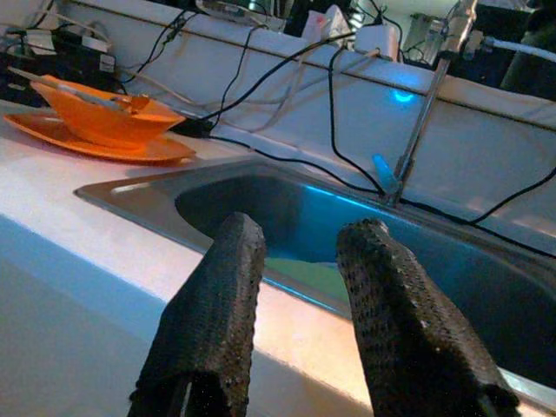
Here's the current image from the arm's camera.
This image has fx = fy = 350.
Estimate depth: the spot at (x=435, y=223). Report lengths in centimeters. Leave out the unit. 58.7
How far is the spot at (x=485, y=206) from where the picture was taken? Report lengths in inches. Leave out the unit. 24.4
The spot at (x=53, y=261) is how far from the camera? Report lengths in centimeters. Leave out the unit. 23.6
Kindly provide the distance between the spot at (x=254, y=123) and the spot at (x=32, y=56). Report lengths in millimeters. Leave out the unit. 489
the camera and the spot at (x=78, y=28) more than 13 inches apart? yes
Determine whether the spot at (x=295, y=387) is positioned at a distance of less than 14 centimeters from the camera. no
